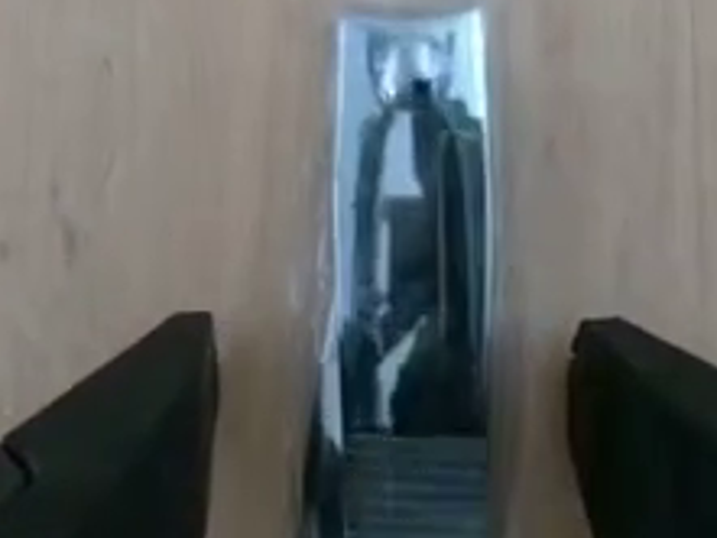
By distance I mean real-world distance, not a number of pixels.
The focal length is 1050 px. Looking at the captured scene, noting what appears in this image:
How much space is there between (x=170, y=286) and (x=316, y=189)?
0.018 meters

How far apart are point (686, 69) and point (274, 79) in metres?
0.043

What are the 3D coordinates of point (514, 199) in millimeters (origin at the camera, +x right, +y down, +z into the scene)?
(16, -7, 109)

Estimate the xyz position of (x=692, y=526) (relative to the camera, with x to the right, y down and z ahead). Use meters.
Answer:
(0.025, 0.019, 0.083)

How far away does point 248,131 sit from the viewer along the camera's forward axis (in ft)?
0.363

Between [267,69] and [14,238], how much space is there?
0.107 ft

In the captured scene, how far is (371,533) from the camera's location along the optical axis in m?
0.103

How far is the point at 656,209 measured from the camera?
109mm

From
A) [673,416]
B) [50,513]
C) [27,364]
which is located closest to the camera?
[50,513]

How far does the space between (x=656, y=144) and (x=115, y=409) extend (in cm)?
6.2

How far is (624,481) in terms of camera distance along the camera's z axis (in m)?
0.095

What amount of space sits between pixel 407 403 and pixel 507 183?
0.025 metres

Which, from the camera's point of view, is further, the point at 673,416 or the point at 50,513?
the point at 673,416

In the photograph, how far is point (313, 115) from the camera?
0.363ft

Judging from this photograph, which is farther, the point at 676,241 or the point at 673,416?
the point at 676,241

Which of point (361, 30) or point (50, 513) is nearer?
point (50, 513)

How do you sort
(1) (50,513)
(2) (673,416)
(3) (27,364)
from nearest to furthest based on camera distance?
(1) (50,513) → (2) (673,416) → (3) (27,364)

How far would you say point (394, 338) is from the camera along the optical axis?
106 mm

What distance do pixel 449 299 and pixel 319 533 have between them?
26 millimetres

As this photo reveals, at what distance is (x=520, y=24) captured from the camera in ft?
0.366

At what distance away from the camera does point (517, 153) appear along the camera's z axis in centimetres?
11.0

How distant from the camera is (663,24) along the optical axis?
0.365ft

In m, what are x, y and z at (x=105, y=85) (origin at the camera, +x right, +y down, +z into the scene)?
(-0.028, -0.020, 0.112)
